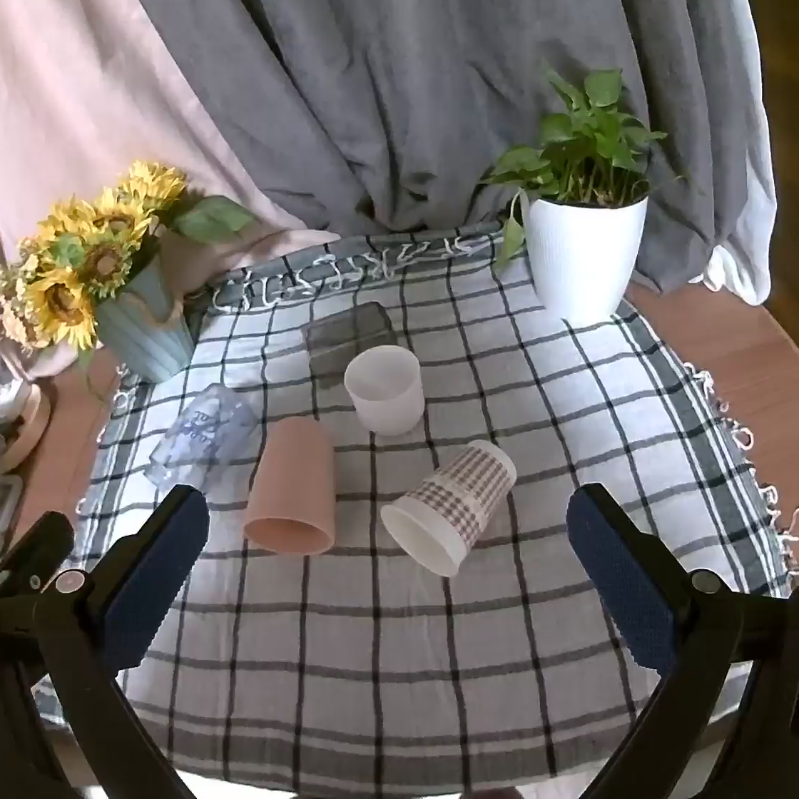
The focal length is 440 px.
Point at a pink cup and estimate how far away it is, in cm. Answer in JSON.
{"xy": [291, 513], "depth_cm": 30.3}
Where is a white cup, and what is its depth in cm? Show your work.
Location: (382, 378)
Opposite edges: (371, 348), (406, 432)
Span in the image = √((406 − 371)² + (432 − 348)²) = 91 px
Actual span ≈ 8.4 cm
Distance from the camera = focal length × actual span / span in the image = 440 × 8.4 / 91 = 40.6 cm
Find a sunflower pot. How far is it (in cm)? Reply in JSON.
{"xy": [144, 327], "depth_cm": 48.2}
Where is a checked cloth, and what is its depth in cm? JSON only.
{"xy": [346, 671], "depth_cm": 26.7}
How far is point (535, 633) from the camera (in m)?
0.26
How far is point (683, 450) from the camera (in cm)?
32.7
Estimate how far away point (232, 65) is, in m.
0.39
